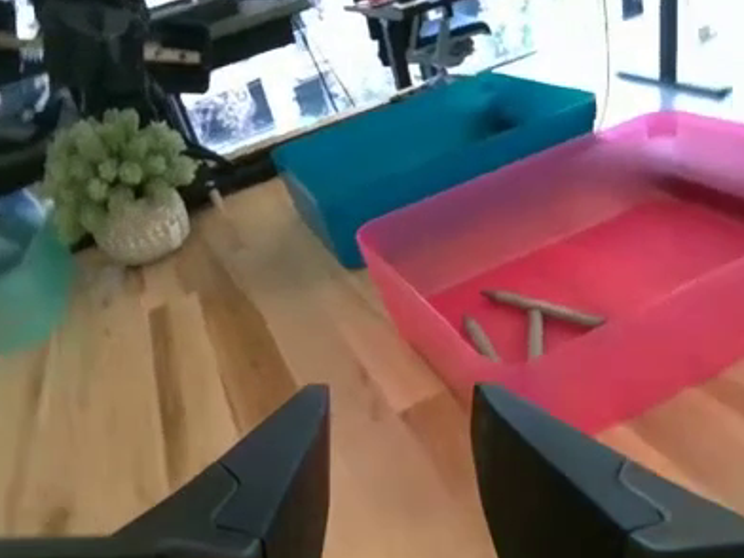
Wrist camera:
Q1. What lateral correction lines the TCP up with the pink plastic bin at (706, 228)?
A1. 9.1 inches to the right.

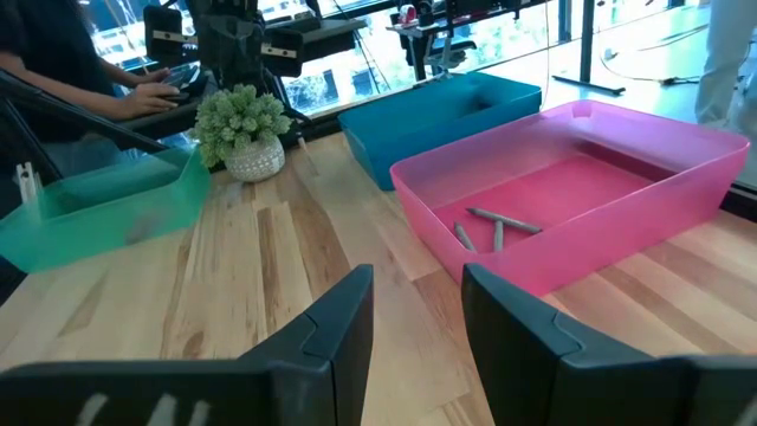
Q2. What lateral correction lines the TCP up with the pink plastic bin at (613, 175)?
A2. 9.3 inches to the right.

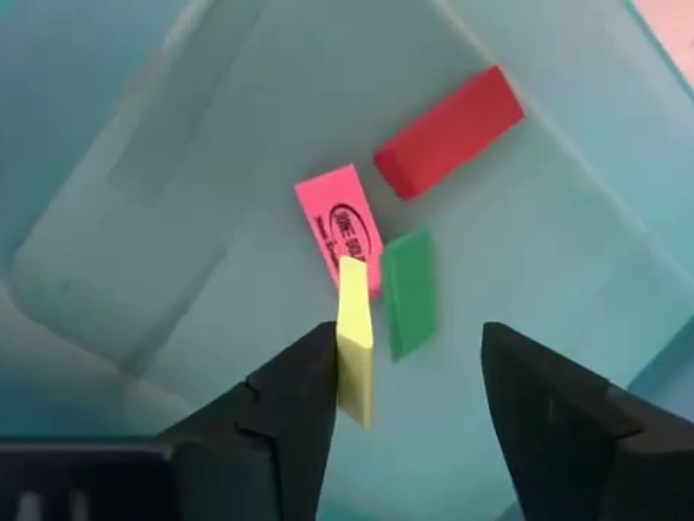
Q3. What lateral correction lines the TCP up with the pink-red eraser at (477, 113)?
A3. 0.9 inches to the right.

